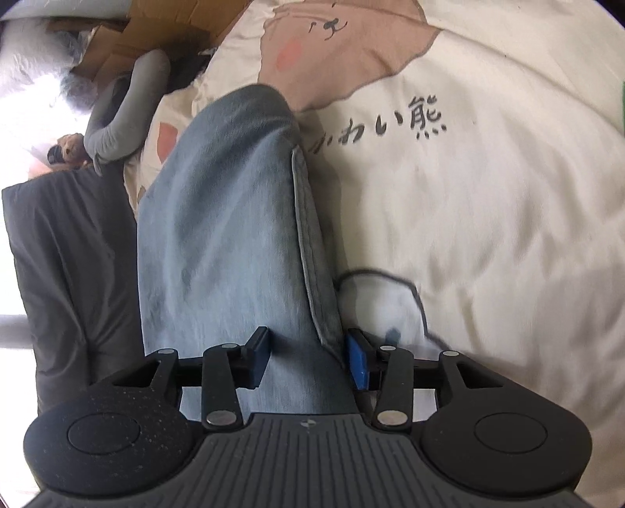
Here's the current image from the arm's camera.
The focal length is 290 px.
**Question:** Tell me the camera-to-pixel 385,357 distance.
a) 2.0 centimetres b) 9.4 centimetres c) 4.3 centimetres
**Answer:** b)

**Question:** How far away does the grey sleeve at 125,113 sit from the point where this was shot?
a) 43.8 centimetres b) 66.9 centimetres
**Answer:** a)

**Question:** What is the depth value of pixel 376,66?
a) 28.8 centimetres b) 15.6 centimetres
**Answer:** b)

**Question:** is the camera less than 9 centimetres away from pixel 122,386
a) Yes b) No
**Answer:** a)

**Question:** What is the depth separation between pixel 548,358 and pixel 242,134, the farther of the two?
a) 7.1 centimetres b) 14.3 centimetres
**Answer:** a)

